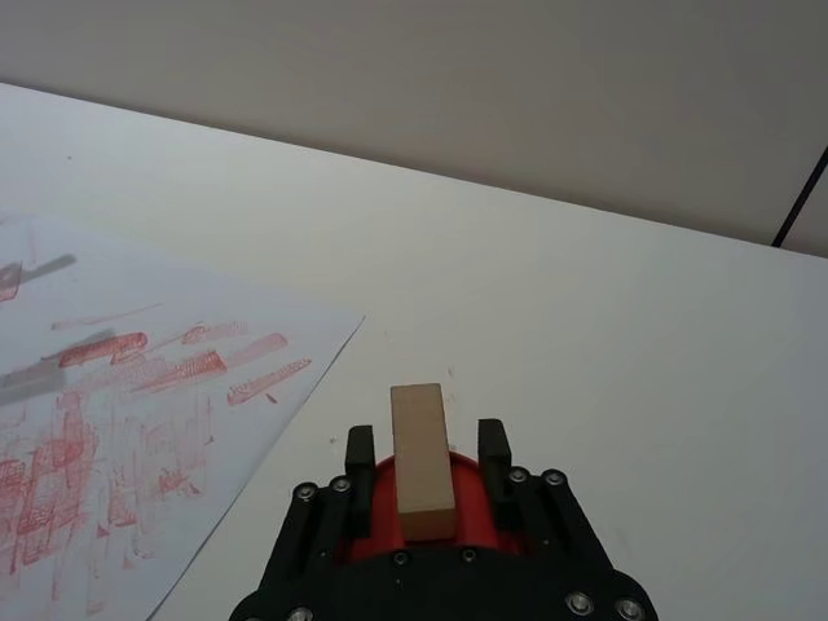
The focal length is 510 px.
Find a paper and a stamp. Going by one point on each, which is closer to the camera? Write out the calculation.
Paper: pixel (155, 427), depth ≈ 22.8 cm
Stamp: pixel (422, 459), depth ≈ 15.2 cm
Depths: 15.2 < 22.8
Closer to the camera: stamp
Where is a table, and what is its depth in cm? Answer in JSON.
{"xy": [620, 337], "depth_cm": 26.6}
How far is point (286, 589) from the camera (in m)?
0.103
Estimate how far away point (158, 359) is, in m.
0.257
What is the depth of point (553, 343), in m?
0.266
